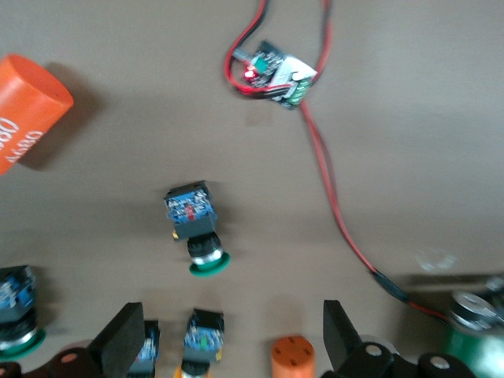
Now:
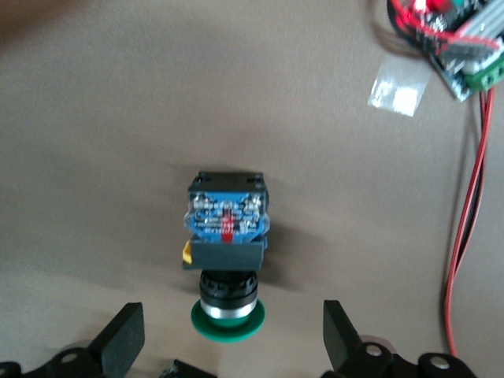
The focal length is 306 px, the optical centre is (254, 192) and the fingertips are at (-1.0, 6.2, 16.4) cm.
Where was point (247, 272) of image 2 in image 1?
[209, 233]
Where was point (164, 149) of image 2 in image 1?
[147, 183]
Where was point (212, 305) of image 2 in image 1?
[195, 257]
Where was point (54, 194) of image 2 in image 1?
[98, 224]
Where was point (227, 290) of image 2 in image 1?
[201, 246]
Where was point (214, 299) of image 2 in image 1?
[196, 253]
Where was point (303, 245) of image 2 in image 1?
[242, 213]
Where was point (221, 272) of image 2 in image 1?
[195, 237]
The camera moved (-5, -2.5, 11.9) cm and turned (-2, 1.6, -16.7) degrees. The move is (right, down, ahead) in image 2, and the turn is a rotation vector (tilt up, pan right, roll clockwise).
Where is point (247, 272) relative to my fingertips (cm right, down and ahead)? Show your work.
In image 1: (209, 233)
Lens distortion: small
Without the rotation = (209, 233) rotated by (2, -1.6, 16.7) degrees = (192, 207)
Parallax in y = 207 - 272 = -65 px
Pixels from centre = 207 - 192 = 15 px
Depth = (focal length * move down - pixels from centre * move ahead) / parallax = (306 * (-2.5) - 15 * 11.9) / (-65) = (-765 - 178.5) / (-65) = -943.5 / (-65) = 14.5 cm
Right of the camera = (x - centre x) * depth / focal length = (247 - 254) * 14.5 / 306 = -0.3 cm
Down from the camera = (y - centre y) * depth / focal length = (272 - 192) * 14.5 / 306 = 3.8 cm
From the fingertips = (right, down, depth) - fingertips = (-0.3, 3.8, 14.5) - (-1.0, 6.2, 16.4) = (0.7, -2.4, -1.9) cm
Between the fingers? no
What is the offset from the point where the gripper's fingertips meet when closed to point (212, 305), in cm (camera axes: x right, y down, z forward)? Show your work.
In image 1: (195, 257)
Lens distortion: small
Without the rotation = (195, 257) rotated by (2, -1.6, 16.7) degrees = (172, 226)
Parallax in y = 226 - 305 = -79 px
Pixels from centre = 226 - 192 = 34 px
Depth = (focal length * move down - pixels from centre * move ahead) / parallax = (306 * (-2.5) - 34 * 11.9) / (-79) = (-765 - 404.6) / (-79) = -1169.6 / (-79) = 14.8 cm
Right of the camera = (x - centre x) * depth / focal length = (212 - 254) * 14.8 / 306 = -2.0 cm
Down from the camera = (y - centre y) * depth / focal length = (305 - 192) * 14.8 / 306 = 5.5 cm
From the fingertips = (right, down, depth) - fingertips = (-2.0, 5.5, 14.8) - (-1.0, 6.2, 16.4) = (-1.0, -0.7, -1.6) cm
Between the fingers? yes
